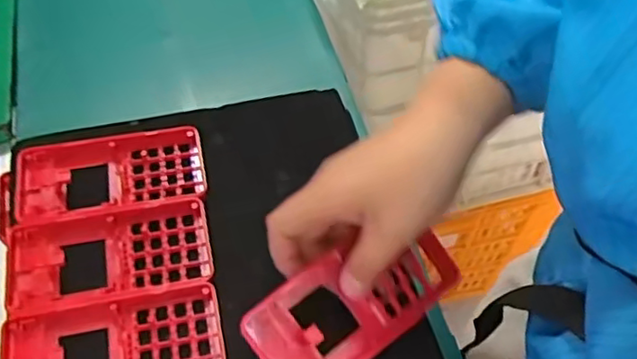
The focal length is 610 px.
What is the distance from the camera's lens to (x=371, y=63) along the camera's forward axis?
622 mm

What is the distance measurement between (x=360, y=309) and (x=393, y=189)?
0.08 meters

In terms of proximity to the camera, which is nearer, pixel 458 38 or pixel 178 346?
pixel 458 38

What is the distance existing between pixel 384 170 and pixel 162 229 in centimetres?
16.9

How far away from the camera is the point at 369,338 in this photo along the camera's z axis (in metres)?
0.36

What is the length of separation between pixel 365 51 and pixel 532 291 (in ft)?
1.00

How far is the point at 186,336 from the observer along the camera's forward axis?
366 mm

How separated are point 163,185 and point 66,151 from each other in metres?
0.07

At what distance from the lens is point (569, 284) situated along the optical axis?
0.36m

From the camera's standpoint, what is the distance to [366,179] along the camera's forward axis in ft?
1.06

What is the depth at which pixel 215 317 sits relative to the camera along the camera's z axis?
0.37m

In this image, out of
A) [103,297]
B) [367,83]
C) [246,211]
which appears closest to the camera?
[103,297]

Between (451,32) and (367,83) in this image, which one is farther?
(367,83)

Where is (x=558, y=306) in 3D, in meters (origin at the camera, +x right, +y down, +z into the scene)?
(0.134, 0.071, 0.344)

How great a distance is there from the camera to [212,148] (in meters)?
0.45

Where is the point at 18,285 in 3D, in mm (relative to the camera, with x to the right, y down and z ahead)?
(-185, 65, 376)

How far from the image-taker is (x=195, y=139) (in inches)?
17.51

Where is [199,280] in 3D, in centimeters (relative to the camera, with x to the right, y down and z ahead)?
(-7.3, 6.2, 37.7)

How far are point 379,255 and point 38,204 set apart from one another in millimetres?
235

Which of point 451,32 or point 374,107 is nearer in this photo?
point 451,32

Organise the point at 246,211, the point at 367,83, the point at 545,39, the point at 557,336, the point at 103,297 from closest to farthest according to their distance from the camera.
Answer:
the point at 545,39, the point at 557,336, the point at 103,297, the point at 246,211, the point at 367,83

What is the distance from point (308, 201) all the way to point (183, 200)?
0.358 feet

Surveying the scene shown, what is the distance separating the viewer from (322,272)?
14.06 inches
